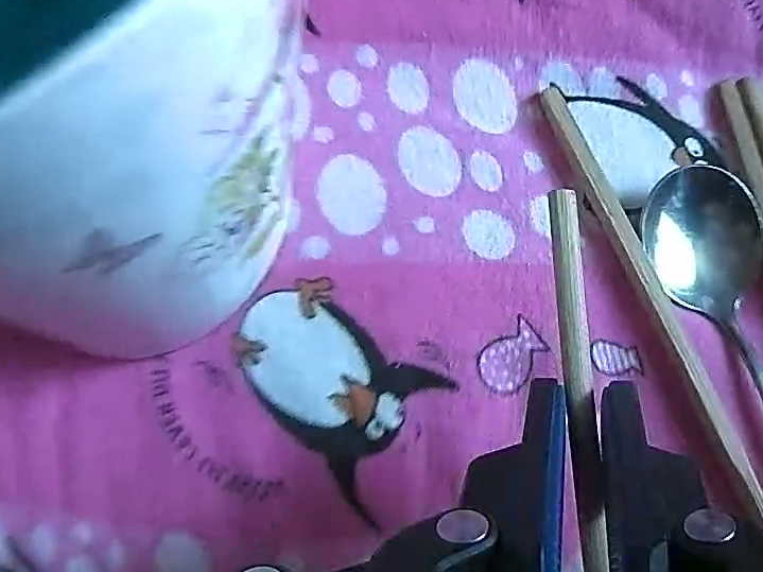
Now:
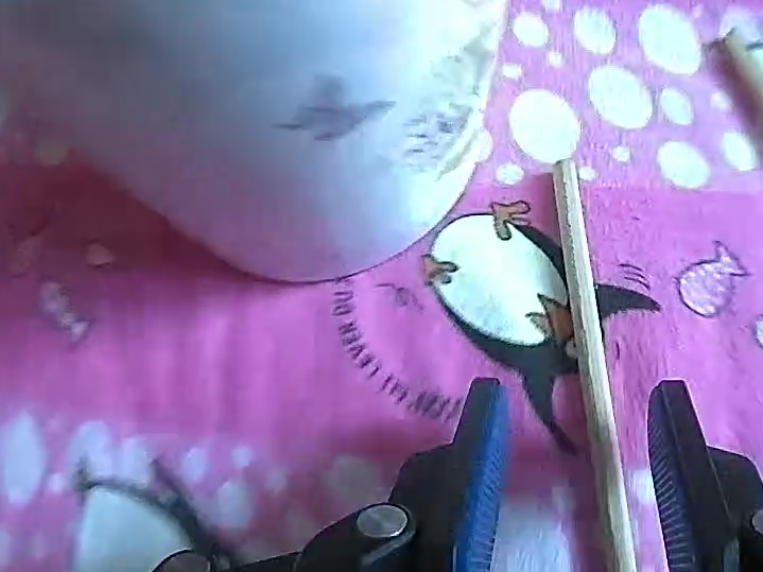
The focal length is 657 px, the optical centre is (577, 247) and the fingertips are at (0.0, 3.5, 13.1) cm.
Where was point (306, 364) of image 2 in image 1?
[130, 445]
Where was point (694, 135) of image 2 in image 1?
[502, 201]
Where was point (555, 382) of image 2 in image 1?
[357, 464]
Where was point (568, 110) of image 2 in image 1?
[376, 177]
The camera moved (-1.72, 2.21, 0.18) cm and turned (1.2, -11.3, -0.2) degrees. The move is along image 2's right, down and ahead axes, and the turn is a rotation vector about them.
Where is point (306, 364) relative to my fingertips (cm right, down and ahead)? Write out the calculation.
In image 1: (130, 445)
Lens distortion: too large to triangulate
Depth ≈ 13.7 cm
Right of the camera ≈ -6.1 cm
Down from the camera ≈ 2.6 cm
From the fingertips = (right, down, depth) - fingertips = (-6.1, 2.6, 13.7) - (0.0, 3.5, 13.1) = (-6.1, -0.9, 0.6) cm
Would the fingertips close on that exact spot? no
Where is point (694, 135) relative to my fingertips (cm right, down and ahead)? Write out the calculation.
In image 1: (502, 201)
Lens distortion: small
With the camera's turn undone = (502, 201) rotated by (-1.2, 11.3, 0.2) degrees = (632, 215)
Disparity in y = 215 - 135 = 80 px
Pixels from centre = 215 - 247 = -32 px
Depth = (focal length · move down - pixels from centre · move ahead) / disparity = (657 · 2.21 - (-32) · 0.18) / 80 = (1451.97 - (-5.76)) / 80 = 1457.73 / 80 = 18.2 cm
Right of the camera = (x - centre x) · depth / focal length = (694 - 577) · 18.2 / 657 = 3.2 cm
Down from the camera = (y - centre y) · depth / focal length = (135 - 247) · 18.2 / 657 = -3.1 cm
From the fingertips = (right, down, depth) - fingertips = (3.2, -3.1, 18.2) - (0.0, 3.5, 13.1) = (3.2, -6.6, 5.1) cm
Would the fingertips close on that exact spot? no
